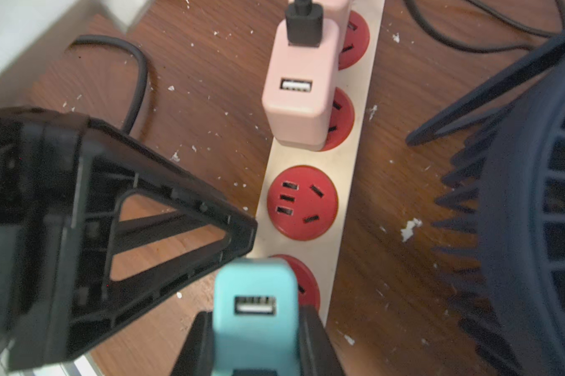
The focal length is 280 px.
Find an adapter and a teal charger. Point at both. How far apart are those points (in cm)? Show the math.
Adapter: at (298, 85), depth ~ 10.7 cm
Teal charger: at (254, 323), depth ~ 7.3 cm
Gap across the image ~ 6.9 cm
Depth gap = 10.7 - 7.3 = 3.4 cm
Distance = sqrt(gap across the image**2 + depth gap**2) = sqrt(6.9**2 + 3.4**2) = 7.7 cm
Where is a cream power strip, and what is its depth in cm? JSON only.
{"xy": [301, 190], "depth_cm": 13.9}
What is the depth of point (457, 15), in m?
0.172
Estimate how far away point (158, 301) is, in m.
0.104
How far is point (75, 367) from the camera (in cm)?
19.7
